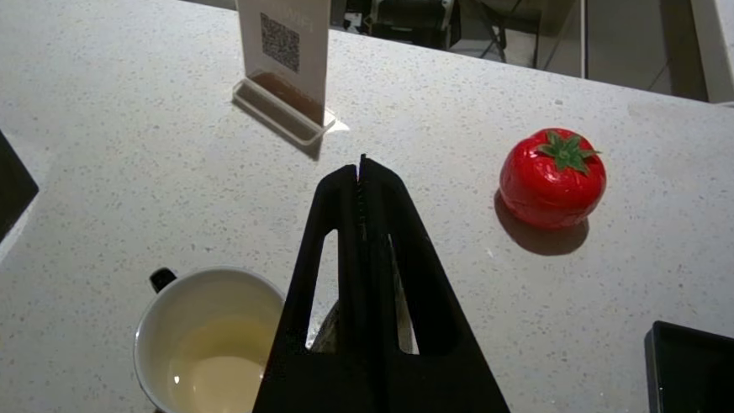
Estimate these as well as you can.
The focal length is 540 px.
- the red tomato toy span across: 0.07 m
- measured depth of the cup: 0.35 m
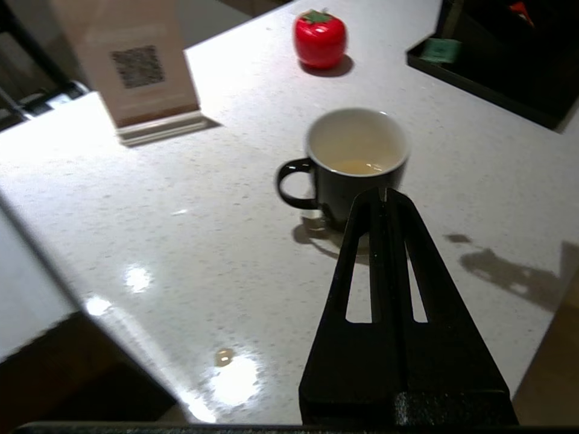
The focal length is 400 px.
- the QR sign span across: 0.04 m
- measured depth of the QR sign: 0.42 m
